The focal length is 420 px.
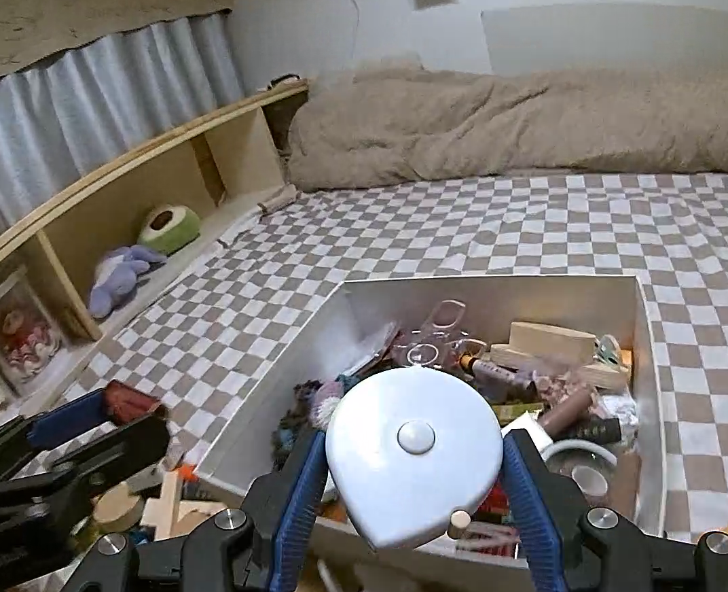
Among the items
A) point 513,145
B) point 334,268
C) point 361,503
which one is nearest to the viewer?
point 361,503

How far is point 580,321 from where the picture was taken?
0.345m

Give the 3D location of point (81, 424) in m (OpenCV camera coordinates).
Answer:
(-0.161, 0.066, 0.188)

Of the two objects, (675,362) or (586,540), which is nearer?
(586,540)

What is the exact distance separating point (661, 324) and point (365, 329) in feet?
1.125

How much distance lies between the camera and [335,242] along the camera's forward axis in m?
0.811

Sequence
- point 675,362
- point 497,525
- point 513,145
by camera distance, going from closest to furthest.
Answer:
point 497,525 → point 675,362 → point 513,145

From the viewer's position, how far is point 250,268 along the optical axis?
31.52 inches

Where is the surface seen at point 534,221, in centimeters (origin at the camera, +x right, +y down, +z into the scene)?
(28.7, -13.0, 66.4)

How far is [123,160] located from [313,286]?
48.3cm

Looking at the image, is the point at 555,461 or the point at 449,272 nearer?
the point at 555,461

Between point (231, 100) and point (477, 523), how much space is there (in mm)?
1493

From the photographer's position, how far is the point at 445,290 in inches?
15.83

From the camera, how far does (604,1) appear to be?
77.1 cm

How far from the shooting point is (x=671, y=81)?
672mm

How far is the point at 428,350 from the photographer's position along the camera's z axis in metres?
0.382

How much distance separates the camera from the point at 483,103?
91.7 centimetres

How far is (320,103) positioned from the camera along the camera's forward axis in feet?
3.506

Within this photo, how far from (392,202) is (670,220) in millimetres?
580

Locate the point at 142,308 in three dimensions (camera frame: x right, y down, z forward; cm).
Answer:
(-45.4, 1.8, 77.4)

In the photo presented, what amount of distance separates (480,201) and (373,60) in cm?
63.5

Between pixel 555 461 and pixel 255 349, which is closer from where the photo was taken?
pixel 555 461

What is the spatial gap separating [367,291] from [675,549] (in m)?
0.399
